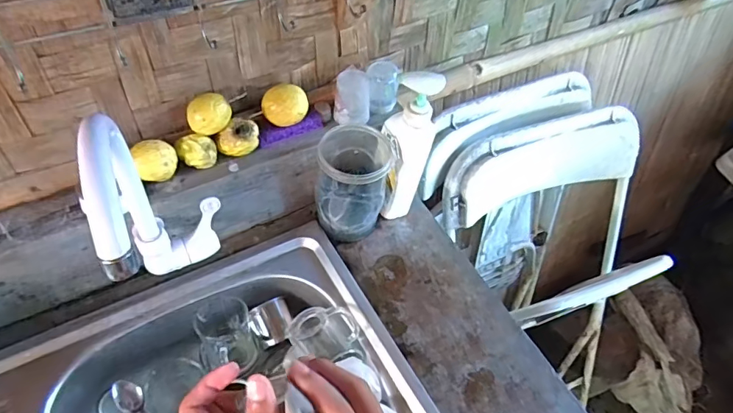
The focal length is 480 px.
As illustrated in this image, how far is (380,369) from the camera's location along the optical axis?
0.601 meters

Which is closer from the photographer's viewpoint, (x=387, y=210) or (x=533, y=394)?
(x=533, y=394)

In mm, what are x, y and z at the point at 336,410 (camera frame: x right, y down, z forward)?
(-19, 131, 302)

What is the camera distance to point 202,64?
594 mm

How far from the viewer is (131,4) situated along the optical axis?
0.328m

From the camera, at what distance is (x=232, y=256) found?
2.228ft

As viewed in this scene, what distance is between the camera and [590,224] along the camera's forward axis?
54.32 inches

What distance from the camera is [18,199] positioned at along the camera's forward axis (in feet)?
1.848

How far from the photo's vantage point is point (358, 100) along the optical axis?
2.248 feet

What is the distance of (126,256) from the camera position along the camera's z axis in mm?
316

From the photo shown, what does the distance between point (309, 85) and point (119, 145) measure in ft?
1.055

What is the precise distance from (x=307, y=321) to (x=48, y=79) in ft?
1.394

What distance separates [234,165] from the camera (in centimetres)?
63.4

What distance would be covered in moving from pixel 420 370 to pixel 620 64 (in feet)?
2.908

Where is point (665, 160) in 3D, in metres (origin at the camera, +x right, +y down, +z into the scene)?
(0.926, -0.142, 1.533)

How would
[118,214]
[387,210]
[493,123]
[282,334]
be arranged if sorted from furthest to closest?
[493,123], [387,210], [282,334], [118,214]

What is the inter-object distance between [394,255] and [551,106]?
443mm

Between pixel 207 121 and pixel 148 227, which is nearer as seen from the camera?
pixel 148 227

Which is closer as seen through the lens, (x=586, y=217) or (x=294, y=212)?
(x=294, y=212)

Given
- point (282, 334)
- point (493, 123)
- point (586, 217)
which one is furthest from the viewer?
point (586, 217)

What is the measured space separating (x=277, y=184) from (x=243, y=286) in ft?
0.496

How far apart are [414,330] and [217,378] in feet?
1.143

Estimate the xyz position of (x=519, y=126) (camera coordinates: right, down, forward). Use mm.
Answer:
(270, -142, 867)
